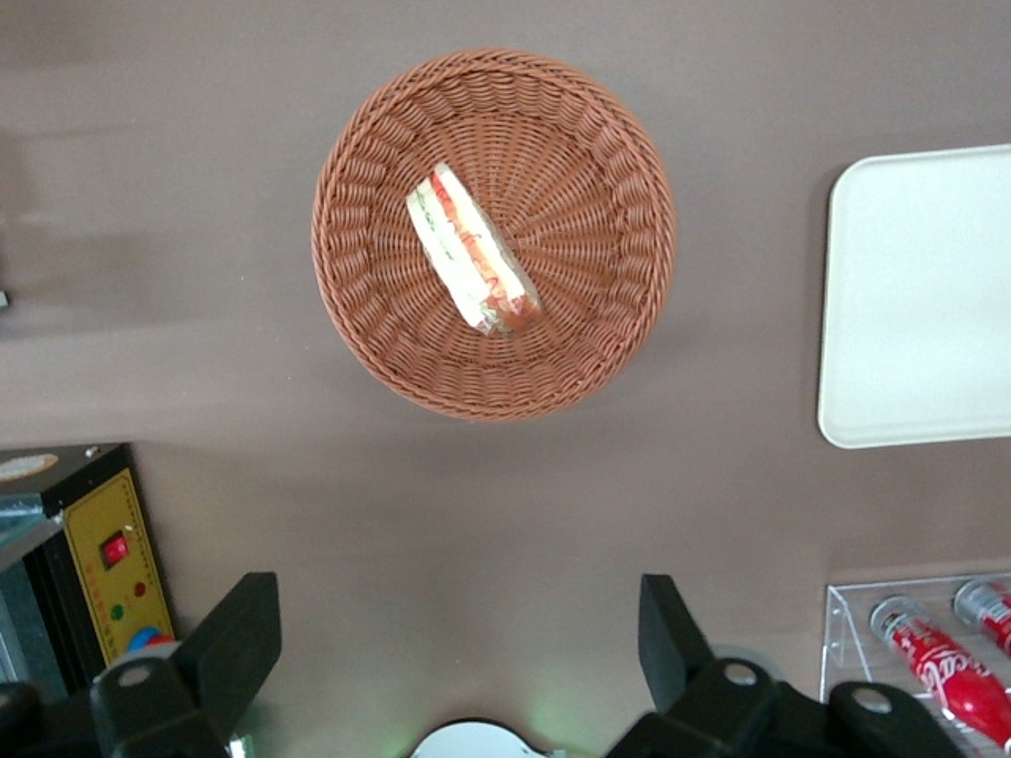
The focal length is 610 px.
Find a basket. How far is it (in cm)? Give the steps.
Position in the image: (559, 165)
Edges: (493, 49), (493, 419)
Size in the image = 419 - 49 = 370 px
Actual size ~ 28.9 cm
Distance = focal length * actual size / size in the image = 610 * 28.9 / 370 = 47.6 cm
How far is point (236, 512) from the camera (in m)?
0.618
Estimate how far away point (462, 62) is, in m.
0.453
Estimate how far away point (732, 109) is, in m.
0.514
